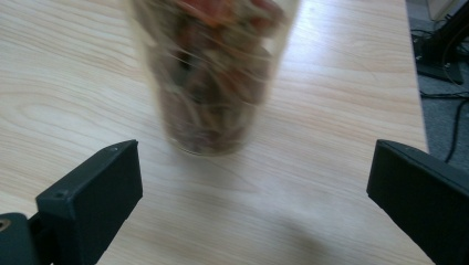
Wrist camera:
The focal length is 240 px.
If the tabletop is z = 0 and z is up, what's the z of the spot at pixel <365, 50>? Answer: approx. 0 centimeters
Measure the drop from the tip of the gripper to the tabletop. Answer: approx. 3 centimeters
